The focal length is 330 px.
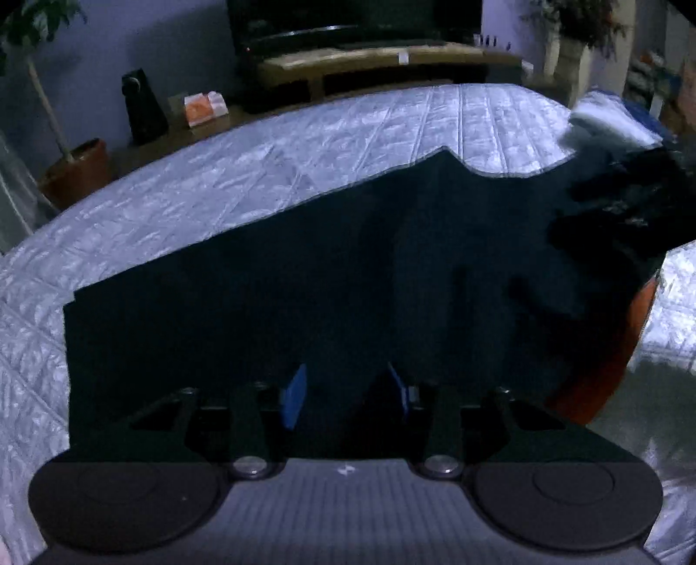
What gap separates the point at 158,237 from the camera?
0.770 ft

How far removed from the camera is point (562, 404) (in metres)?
0.132

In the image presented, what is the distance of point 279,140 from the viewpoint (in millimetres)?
334

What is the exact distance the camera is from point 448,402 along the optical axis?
87mm

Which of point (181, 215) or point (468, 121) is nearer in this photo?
point (181, 215)

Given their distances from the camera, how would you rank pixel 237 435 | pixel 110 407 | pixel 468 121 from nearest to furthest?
pixel 237 435 → pixel 110 407 → pixel 468 121

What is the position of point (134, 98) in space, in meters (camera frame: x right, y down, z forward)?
(-0.581, -0.549, 0.612)

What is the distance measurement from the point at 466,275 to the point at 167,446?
0.586ft

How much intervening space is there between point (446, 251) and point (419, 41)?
1.095m

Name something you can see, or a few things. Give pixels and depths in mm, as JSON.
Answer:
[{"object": "bed", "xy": [270, 174], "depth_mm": 281}, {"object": "wooden bench", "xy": [386, 60], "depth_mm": 775}]

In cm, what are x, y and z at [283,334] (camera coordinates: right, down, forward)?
(-3.5, 1.8, 17.4)

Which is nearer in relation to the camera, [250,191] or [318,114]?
[250,191]

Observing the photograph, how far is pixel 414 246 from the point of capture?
0.205m

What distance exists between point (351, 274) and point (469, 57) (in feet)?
3.855

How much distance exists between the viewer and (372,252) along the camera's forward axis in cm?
20.5

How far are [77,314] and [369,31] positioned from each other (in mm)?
1119

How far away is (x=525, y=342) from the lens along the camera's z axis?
15.8cm

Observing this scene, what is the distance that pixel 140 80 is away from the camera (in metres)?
0.590
